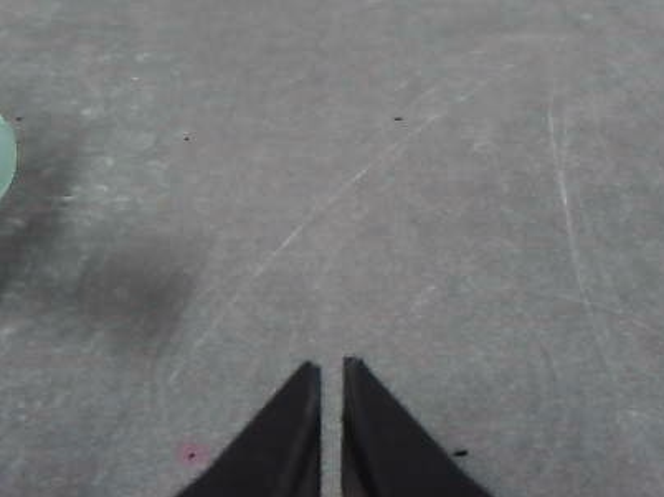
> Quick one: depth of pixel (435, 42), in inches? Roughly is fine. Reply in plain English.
Pixel (435, 42) sits 21 inches from the camera.
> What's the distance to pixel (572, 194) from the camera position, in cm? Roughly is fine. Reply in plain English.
Pixel (572, 194) appears at a camera distance of 38 centimeters.
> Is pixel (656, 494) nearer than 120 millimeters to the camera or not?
No
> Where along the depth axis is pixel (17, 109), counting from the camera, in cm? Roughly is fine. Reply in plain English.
The distance from the camera to pixel (17, 109) is 44 centimeters.
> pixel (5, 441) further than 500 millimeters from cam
No
